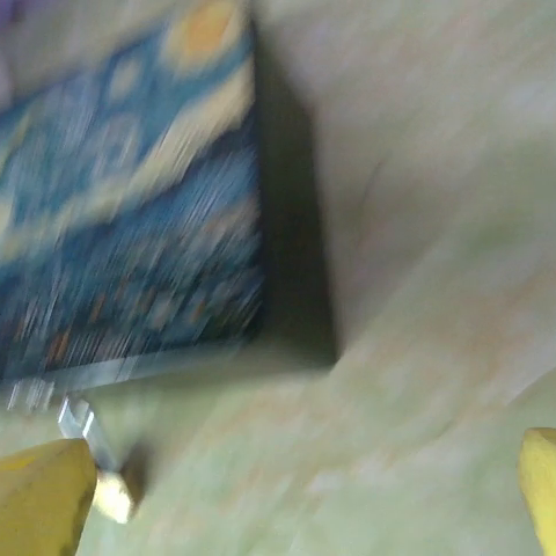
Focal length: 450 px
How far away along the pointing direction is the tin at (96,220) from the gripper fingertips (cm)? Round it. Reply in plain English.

The axial distance from the jaws to the tin at (96,220) is 12 cm.

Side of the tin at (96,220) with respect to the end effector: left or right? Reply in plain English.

Relative to the end effector, the tin at (96,220) falls on the left.

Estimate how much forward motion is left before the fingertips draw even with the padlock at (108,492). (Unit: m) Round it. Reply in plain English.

Measured along the approach axis, the fingertips are short of the padlock at (108,492) by 0.10 m.

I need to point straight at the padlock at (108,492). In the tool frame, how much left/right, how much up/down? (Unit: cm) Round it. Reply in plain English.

To center the padlock at (108,492) on the tool axis, the gripper moves 10 cm left and 13 cm down.

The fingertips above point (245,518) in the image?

Yes.

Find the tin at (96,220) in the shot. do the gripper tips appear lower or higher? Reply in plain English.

In the shot, the gripper tips appear lower than the tin at (96,220).

